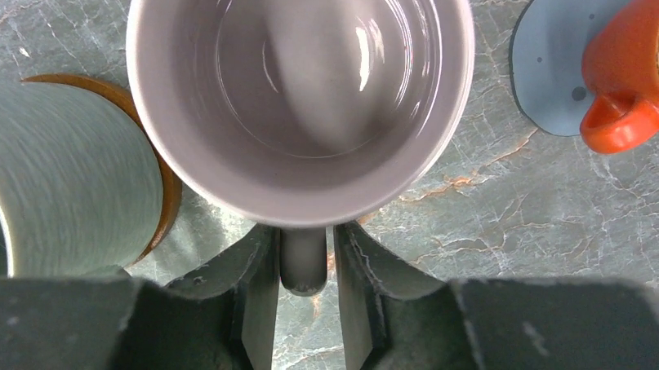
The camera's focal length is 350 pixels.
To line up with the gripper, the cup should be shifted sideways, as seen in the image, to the left.
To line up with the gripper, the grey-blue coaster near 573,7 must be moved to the left in this image.
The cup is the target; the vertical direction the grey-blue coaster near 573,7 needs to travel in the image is down.
